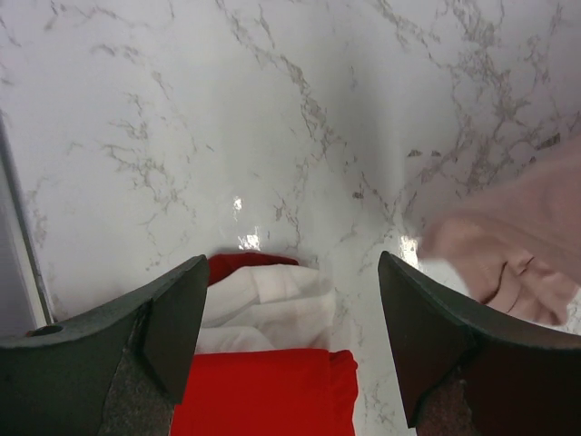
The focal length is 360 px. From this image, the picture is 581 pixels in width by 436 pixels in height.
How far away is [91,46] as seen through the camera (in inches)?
11.58

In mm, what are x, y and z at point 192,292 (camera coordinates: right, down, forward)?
(-37, 26, 127)

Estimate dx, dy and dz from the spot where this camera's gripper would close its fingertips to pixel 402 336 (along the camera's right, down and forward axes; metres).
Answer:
(0.037, 0.020, -0.032)

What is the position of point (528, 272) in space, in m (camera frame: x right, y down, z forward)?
(0.211, 0.048, 0.318)

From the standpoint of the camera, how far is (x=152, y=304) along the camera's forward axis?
0.09 m

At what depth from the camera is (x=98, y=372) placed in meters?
0.07

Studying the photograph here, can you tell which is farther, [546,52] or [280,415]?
[546,52]

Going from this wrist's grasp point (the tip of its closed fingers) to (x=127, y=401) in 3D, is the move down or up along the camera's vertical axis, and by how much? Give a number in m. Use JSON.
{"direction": "down", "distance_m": 0.022}

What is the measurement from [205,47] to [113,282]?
222mm

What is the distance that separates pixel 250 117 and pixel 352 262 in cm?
15.9

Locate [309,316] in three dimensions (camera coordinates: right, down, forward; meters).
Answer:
(0.011, 0.081, 0.296)

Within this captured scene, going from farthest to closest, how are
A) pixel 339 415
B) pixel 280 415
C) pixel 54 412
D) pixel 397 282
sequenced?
pixel 339 415 → pixel 280 415 → pixel 397 282 → pixel 54 412

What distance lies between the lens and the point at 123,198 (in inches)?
12.25

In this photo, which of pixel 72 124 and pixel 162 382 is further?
pixel 72 124

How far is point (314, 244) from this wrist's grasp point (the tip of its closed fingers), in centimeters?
17.7

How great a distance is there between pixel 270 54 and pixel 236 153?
0.09 metres

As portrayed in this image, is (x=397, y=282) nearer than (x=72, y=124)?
Yes

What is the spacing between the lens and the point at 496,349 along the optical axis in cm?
6.3

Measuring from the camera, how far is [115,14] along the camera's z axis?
292 millimetres

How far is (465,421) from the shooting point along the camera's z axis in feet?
0.25

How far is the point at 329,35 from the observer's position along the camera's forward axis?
30.2 cm

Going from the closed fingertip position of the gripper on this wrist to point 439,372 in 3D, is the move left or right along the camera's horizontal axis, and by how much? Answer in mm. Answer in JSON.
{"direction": "right", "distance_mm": 37}

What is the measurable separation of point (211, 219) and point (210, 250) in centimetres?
2.8

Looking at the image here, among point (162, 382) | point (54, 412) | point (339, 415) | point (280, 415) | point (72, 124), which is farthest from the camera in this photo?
point (72, 124)

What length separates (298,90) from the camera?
0.31 m

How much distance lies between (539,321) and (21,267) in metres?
0.48

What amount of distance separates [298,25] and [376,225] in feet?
0.61
